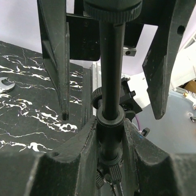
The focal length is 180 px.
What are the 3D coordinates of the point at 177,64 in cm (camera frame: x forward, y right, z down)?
(34.6, 16.1, -6.8)

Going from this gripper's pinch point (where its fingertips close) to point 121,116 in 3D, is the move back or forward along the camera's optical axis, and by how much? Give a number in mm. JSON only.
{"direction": "back", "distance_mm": 31}

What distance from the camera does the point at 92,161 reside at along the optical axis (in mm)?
108

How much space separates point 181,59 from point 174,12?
22.8 centimetres

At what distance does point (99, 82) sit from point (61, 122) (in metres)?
0.228

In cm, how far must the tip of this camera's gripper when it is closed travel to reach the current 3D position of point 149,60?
7.7

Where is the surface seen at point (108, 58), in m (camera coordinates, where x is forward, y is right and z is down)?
(0.079, 0.005, -0.018)

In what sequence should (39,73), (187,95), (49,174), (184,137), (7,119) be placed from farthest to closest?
(187,95), (184,137), (39,73), (7,119), (49,174)

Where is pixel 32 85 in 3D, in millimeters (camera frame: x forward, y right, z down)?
(492, -174, -32)

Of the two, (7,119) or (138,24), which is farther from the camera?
(7,119)

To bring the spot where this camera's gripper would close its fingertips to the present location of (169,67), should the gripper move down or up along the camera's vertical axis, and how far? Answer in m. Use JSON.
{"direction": "up", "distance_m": 0.047}

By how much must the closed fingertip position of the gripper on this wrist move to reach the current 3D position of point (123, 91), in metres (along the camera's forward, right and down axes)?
(0.247, 0.047, -0.034)

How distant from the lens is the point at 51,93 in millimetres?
501

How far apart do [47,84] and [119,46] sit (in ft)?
1.538

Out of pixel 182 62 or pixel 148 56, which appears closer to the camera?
pixel 148 56

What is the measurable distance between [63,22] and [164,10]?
91 millimetres

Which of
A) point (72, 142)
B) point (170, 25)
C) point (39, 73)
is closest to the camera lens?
point (72, 142)

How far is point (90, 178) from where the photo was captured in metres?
0.098

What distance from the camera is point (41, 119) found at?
17.02 inches

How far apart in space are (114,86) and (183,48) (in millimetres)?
638

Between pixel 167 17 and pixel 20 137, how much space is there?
1.172 feet

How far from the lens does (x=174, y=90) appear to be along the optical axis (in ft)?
2.616

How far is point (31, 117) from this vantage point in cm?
42.5

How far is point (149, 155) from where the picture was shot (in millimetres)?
71

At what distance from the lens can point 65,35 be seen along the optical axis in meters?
0.137

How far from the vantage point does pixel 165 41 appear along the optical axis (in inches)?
5.97

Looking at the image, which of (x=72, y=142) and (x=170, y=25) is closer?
(x=72, y=142)
